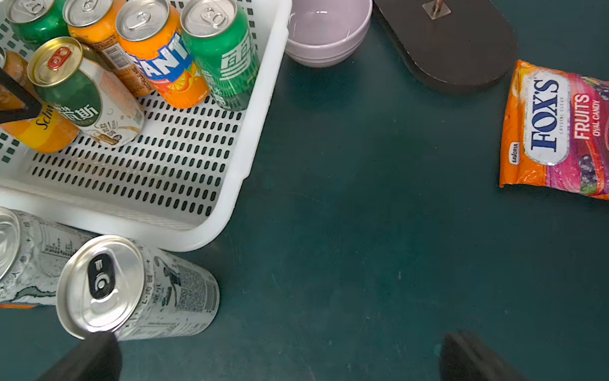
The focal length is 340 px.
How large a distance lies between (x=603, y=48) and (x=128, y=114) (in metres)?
0.555

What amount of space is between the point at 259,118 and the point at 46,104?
0.829ft

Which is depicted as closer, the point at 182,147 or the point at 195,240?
the point at 195,240

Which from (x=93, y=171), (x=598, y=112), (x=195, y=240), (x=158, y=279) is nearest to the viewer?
(x=158, y=279)

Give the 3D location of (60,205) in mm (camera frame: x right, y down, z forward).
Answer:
(-197, 11, 253)

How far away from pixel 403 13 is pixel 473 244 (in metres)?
0.267

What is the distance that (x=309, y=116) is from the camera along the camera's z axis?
15.70 inches

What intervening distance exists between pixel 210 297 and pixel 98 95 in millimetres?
216

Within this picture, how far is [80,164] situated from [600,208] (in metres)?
0.552

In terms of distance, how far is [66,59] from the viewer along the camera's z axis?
0.956 ft

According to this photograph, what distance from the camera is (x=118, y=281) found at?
19.3 centimetres

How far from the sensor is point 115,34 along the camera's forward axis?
0.315 m

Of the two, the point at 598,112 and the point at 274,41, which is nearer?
the point at 274,41

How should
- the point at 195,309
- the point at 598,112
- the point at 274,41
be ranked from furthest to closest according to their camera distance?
1. the point at 598,112
2. the point at 274,41
3. the point at 195,309

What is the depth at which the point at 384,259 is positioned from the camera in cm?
34.0

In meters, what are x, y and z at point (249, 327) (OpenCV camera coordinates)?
(-0.053, 0.118, 0.322)

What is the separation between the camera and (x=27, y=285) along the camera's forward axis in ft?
0.695

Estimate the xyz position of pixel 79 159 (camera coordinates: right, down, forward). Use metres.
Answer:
(-0.276, -0.036, 0.384)

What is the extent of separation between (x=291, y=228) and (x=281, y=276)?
0.149ft

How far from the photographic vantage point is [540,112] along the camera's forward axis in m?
0.358

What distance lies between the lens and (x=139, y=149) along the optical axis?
387 millimetres

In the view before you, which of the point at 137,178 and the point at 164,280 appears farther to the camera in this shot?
the point at 137,178

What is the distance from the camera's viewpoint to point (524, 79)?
0.377m
